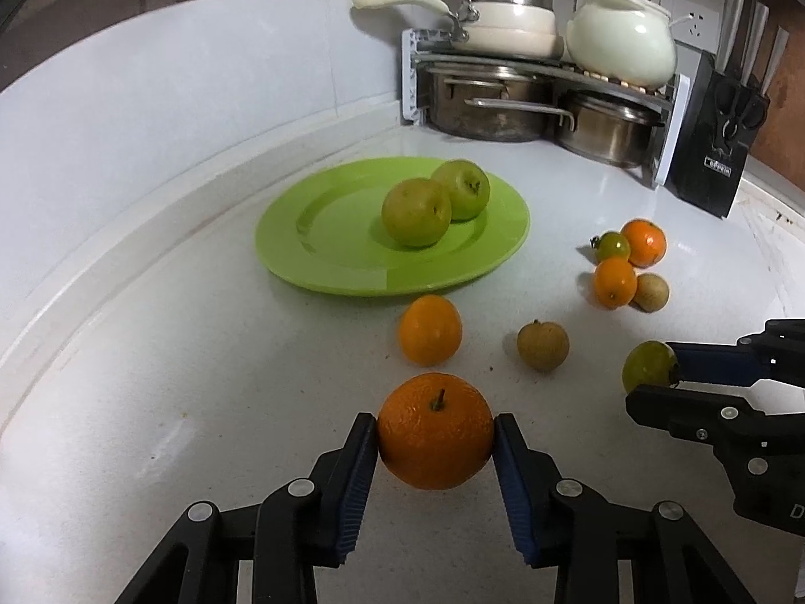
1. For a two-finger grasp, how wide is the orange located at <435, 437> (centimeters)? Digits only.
3.7
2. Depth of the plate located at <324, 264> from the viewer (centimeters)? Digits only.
22.1
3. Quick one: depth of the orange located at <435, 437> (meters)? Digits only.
0.101
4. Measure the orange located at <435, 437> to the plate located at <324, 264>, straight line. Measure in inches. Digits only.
6.3
